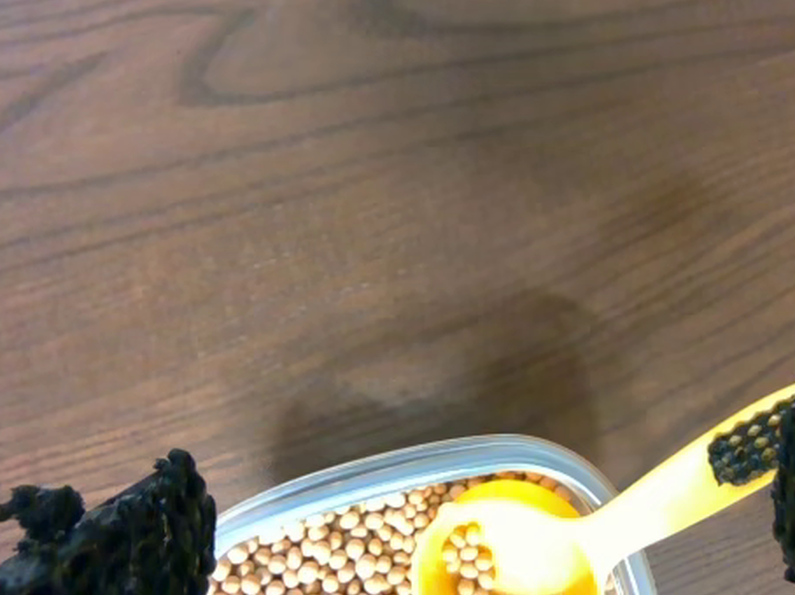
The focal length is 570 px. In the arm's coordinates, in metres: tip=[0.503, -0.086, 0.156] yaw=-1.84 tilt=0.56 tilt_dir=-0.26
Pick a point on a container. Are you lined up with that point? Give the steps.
Container: at (445, 461)
Spot straight below the gripper: (475, 435)
Gap right in the picture ≈ -0.009 m
Gap up in the picture ≈ -0.008 m
Picture right, in the arm's axes = (cos(yaw), sin(yaw)) = (cos(-1.84), sin(-1.84)) = (-0.266, -0.964)
Picture up, in the arm's axes = (-sin(yaw), cos(yaw)) = (0.964, -0.266)
Move = gap right · picture right + gap up · picture up = -0.009 · (-0.266, -0.964) + (-0.008) · (0.964, -0.266) = (-0.005, 0.011) m
Goal = tip + move = (0.503, -0.086) + (-0.005, 0.011) = (0.498, -0.075) m
Distance to move = √((-0.005)² + 0.011²) = 0.012 m
Lined up (within 0.02 m)? 0.012 < 0.02, so yes
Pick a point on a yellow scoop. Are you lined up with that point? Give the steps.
Yellow scoop: at (557, 548)
Spot straight below the gripper: (475, 435)
Gap right in the picture ≈ 0.026 m
Gap up in the picture ≈ -0.034 m
Picture right, in the arm's axes = (cos(yaw), sin(yaw)) = (cos(-1.84), sin(-1.84)) = (-0.266, -0.964)
Picture up, in the arm's axes = (-sin(yaw), cos(yaw)) = (0.964, -0.266)
Move = gap right · picture right + gap up · picture up = 0.026 · (-0.266, -0.964) + (-0.034) · (0.964, -0.266) = (-0.040, -0.016) m
Goal = tip + move = (0.503, -0.086) + (-0.040, -0.016) = (0.463, -0.102) m
Distance to move = √((-0.040)² + (-0.016)²) = 0.043 m
Lined up (within 0.02 m)? 0.043 ≥ 0.02, so no
